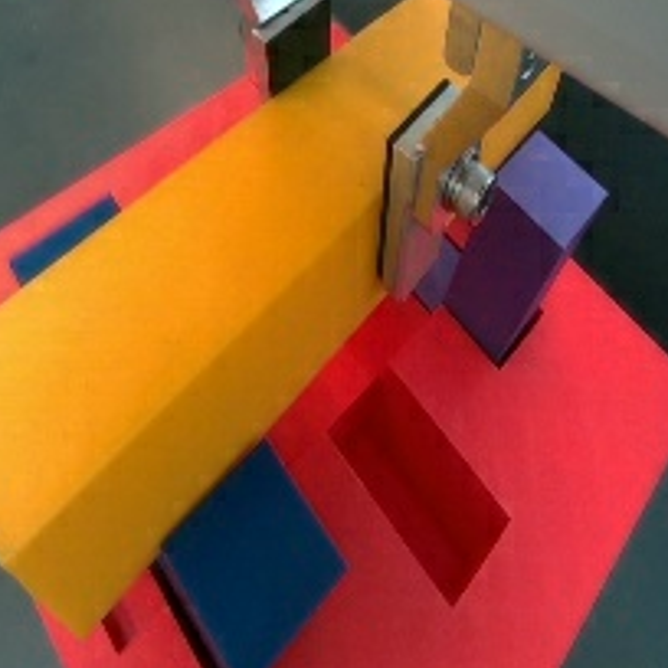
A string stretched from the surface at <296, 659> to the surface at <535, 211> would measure 13.1 centimetres.
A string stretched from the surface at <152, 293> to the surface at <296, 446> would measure 10.6 centimetres.
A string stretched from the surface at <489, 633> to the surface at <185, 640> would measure 9.6 centimetres.
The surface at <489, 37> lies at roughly 9.3 centimetres from the camera.
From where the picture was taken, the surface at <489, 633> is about 16.6 centimetres away.
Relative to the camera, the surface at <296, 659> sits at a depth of 15.6 centimetres.
